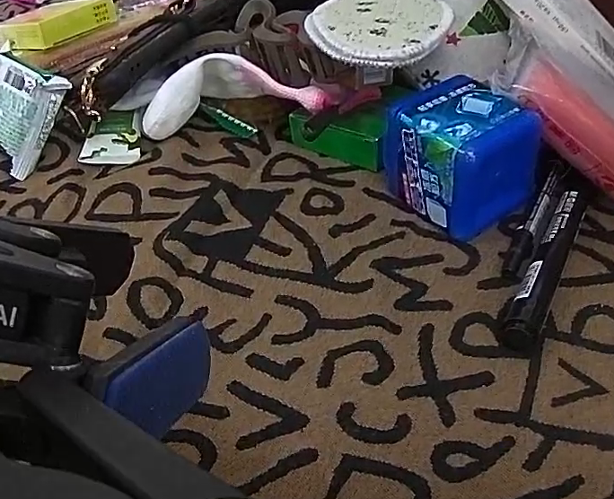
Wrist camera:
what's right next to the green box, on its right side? A shiny blue container with a printed label is right next to it.
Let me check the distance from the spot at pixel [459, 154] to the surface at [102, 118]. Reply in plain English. Estimated: 22.9 cm.
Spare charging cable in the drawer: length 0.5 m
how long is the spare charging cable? The spare charging cable is 0.5 m long.
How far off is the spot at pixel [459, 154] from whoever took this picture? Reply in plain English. Close to 28.1 cm.
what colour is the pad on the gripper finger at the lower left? The pad is dark blue.
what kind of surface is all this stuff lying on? It's lying on a brown fabric surface printed with black letters.
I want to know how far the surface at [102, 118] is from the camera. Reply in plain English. That's 39.8 cm.
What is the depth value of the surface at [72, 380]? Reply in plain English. It's roughly 9.3 cm from the lens.
